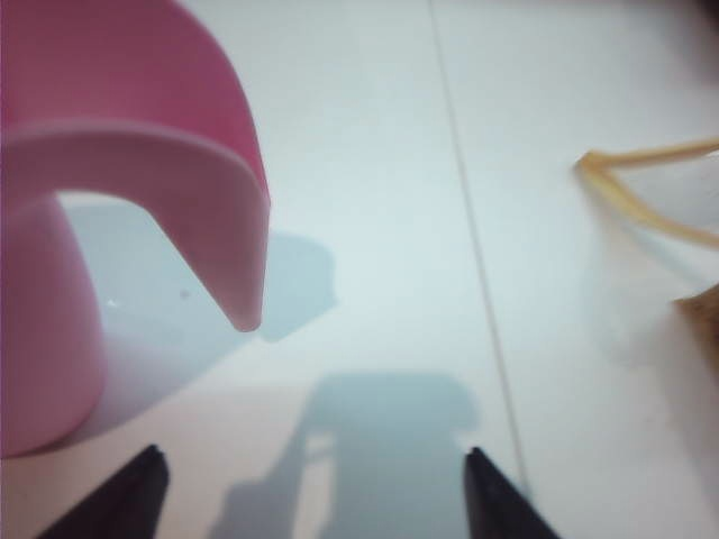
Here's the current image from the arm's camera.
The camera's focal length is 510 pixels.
The in-plane displacement between the gripper axis and the spout amounts to 3 cm left and 3 cm up.
Depth-wise, along the approach, the spout lies in front of the fingers by 5 cm.
